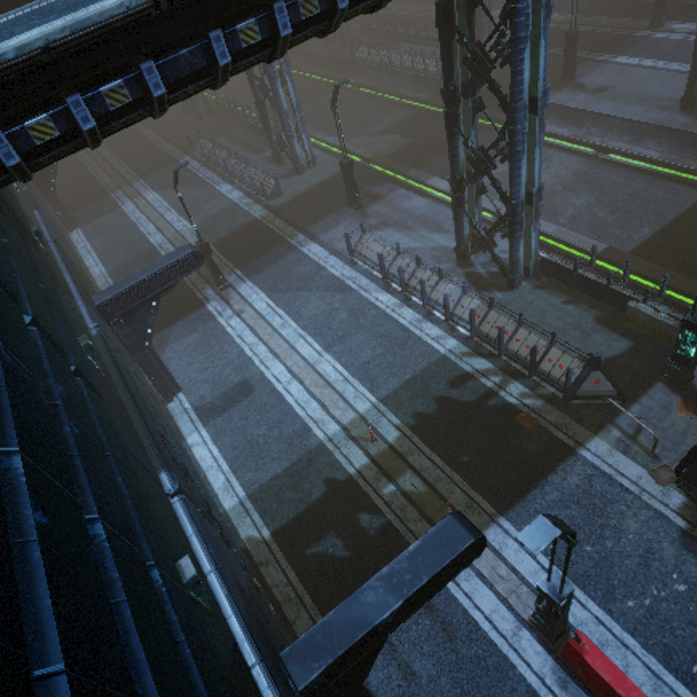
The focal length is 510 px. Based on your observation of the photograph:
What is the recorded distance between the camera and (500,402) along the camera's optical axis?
15.7m

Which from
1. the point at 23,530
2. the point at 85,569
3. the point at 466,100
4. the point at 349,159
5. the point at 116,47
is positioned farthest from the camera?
the point at 349,159

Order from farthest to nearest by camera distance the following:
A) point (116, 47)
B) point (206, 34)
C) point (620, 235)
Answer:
point (620, 235), point (206, 34), point (116, 47)

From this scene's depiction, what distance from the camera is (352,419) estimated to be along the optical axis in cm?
1635

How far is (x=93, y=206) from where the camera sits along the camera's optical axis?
3191 centimetres

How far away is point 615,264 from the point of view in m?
19.3

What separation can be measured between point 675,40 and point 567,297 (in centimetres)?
2205

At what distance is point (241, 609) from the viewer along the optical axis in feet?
23.8

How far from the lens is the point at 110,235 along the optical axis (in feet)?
94.1

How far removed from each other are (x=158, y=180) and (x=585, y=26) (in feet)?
96.5

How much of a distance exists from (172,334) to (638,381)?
663 inches

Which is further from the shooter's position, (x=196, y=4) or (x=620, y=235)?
(x=620, y=235)

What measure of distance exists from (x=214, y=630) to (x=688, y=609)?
34.1 ft

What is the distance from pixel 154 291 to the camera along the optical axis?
16.0 m

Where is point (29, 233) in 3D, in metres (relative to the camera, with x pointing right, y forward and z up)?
(-7.07, 10.89, 2.55)

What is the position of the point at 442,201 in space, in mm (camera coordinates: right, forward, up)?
(4541, 25516, 7255)

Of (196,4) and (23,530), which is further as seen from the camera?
(196,4)

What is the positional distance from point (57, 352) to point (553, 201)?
74.8 ft

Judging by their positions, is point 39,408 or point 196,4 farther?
point 196,4

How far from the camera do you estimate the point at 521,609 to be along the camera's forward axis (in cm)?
1188

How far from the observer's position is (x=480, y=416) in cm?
1552

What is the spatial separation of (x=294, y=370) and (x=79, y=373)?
1176 cm

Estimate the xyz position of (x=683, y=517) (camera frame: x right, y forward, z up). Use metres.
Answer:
(7.75, 12.58, -3.93)
